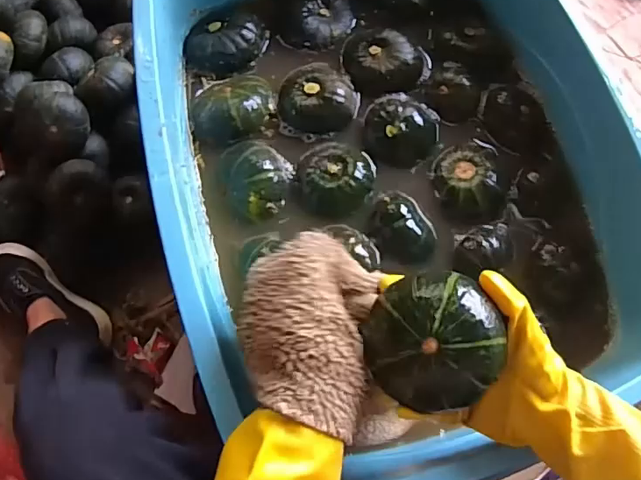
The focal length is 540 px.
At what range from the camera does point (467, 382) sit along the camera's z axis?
1.059 ft

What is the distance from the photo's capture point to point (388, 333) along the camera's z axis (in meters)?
0.34

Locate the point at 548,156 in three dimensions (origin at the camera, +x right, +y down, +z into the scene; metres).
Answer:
(0.258, -0.097, 0.570)

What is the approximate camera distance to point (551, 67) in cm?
55.7

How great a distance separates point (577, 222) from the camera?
54.5cm

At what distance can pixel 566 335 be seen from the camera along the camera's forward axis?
20.79 inches

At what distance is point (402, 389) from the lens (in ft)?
1.11

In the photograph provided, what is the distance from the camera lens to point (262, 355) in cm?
33.9

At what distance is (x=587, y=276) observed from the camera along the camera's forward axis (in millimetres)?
532

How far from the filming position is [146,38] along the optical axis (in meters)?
0.47
